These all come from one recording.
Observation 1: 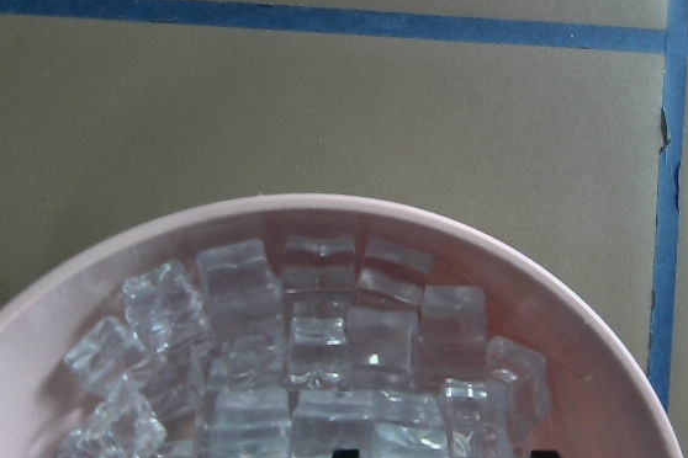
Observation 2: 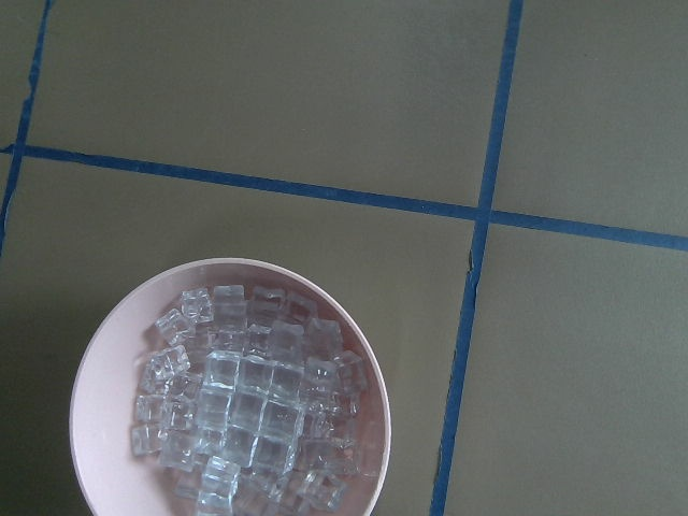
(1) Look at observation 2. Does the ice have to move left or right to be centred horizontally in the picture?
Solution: right
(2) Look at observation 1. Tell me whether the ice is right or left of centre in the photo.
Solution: left
